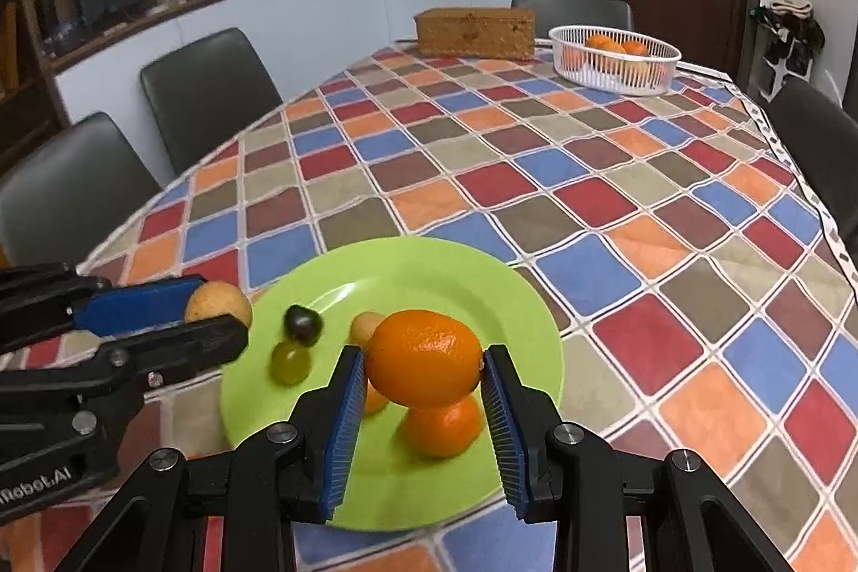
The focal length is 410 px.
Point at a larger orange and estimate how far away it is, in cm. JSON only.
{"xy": [423, 356], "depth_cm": 11.0}
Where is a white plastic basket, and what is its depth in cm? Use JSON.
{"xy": [599, 70], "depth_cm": 61.9}
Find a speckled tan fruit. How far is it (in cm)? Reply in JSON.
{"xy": [217, 297], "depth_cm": 13.9}
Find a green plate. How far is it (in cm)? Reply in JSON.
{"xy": [397, 487], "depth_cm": 18.5}
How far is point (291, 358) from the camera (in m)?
0.24
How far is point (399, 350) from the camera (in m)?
0.11
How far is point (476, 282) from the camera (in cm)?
29.1
